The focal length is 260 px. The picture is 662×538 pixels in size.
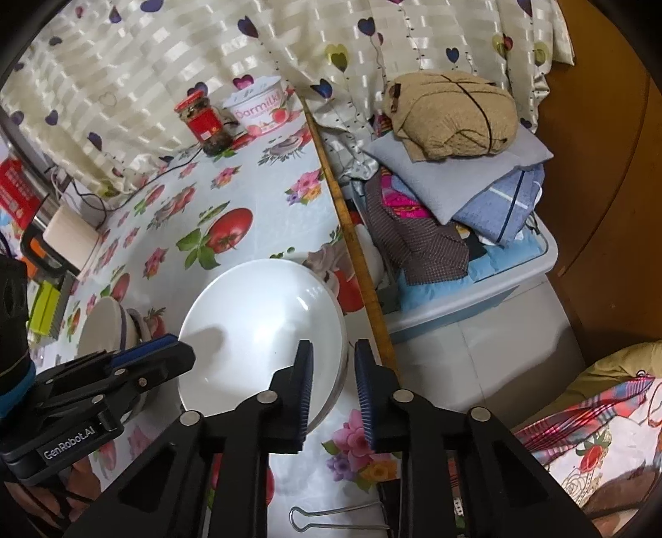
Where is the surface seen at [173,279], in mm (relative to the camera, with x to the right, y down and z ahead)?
(-191, -2, 269)

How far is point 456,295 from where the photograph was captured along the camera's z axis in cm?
47.8

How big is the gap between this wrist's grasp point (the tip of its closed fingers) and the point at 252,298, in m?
0.068

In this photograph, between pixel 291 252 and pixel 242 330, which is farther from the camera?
pixel 291 252

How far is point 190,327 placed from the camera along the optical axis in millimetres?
148

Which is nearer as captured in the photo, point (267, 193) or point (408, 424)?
point (408, 424)

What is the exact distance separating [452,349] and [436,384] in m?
0.130

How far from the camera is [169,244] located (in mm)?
313

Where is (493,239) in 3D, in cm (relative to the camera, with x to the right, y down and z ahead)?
(33.8, -8.8, 44.5)

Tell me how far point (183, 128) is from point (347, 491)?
714mm

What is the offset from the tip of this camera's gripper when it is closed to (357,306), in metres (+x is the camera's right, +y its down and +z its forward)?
(0.018, -0.019, 0.048)

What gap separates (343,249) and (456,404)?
754 millimetres

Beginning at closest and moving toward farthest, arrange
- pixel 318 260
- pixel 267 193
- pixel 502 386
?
pixel 318 260
pixel 267 193
pixel 502 386

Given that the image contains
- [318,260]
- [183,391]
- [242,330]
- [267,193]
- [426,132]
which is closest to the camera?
[183,391]

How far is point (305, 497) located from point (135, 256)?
427 millimetres

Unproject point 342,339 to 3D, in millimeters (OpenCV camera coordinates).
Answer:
(5, 26, 113)

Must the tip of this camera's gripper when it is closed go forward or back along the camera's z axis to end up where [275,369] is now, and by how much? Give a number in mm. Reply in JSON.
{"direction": "forward", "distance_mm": 33}

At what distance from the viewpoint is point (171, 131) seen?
45.3 cm

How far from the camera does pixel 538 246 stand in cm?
45.2

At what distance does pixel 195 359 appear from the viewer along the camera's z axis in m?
0.135

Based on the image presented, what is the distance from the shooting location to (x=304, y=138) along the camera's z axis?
0.327 m

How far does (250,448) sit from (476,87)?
60.5 cm

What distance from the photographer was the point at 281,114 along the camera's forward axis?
0.374 m

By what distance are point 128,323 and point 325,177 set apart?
247mm

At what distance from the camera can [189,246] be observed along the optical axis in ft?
0.950

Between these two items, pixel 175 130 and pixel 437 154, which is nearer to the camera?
pixel 437 154

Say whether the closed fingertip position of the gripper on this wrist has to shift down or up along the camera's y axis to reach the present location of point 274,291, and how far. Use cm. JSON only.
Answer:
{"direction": "up", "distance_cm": 3.1}
